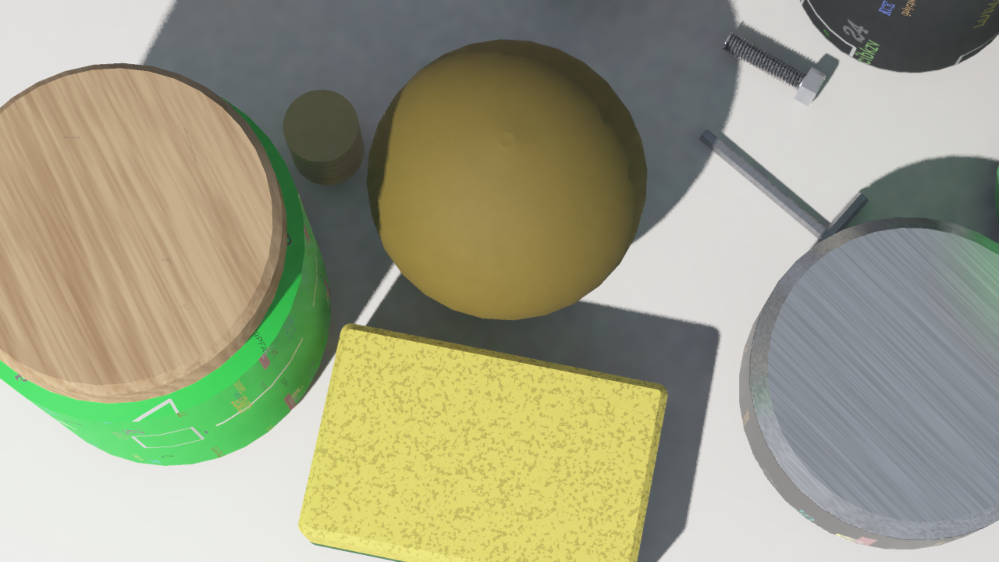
The camera's distance to the bolt @ <777, 69> comes out to 0.57 m.
The camera's distance to the jar @ <153, 265> comes out to 0.46 m.
The camera's distance to the cap @ <324, 136> comes out to 0.55 m.
The camera's distance to the hex key @ <780, 196> comes out to 0.57 m.
The camera's distance to the spot at pixel <389, 209> comes out to 0.51 m.
The camera's distance to the spot at pixel <202, 123> comes out to 0.47 m.
The distance from the camera to the spot at pixel <592, 328> is 0.56 m.
